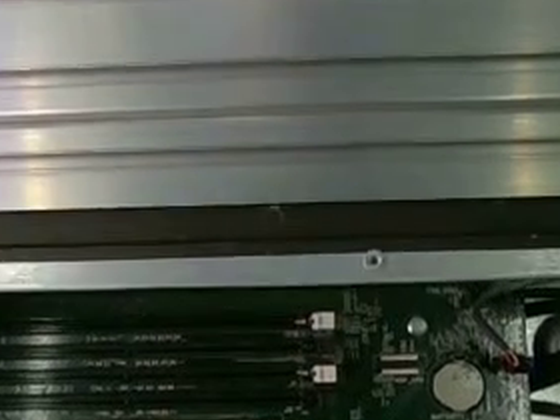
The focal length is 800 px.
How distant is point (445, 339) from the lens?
32.6cm

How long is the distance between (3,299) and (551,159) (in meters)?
0.249

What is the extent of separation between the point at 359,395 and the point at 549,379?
0.082 meters

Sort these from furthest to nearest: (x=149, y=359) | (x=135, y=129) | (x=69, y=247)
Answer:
1. (x=135, y=129)
2. (x=149, y=359)
3. (x=69, y=247)

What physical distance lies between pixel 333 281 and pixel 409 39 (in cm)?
22.2

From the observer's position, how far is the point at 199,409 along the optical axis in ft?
1.033

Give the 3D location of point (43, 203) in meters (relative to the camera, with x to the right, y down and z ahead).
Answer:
(-0.109, -0.003, 0.360)

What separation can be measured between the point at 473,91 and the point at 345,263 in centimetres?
21.7

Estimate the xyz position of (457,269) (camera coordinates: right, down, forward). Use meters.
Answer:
(0.039, 0.013, 0.180)

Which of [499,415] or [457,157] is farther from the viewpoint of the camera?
[457,157]

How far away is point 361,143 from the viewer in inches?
14.50

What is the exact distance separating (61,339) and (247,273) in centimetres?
16.7

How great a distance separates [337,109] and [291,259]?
201 millimetres

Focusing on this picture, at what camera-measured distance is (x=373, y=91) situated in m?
0.371

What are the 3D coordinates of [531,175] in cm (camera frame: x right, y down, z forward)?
(11.3, -1.5, 36.9)

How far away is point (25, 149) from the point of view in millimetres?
362

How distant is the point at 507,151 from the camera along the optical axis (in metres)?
0.371

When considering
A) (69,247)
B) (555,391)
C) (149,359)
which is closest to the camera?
(69,247)

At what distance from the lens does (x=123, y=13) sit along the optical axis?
0.370 metres

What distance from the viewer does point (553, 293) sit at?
34.6cm

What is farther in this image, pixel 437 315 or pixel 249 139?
pixel 249 139

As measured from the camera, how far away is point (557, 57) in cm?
37.5

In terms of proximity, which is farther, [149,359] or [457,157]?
[457,157]
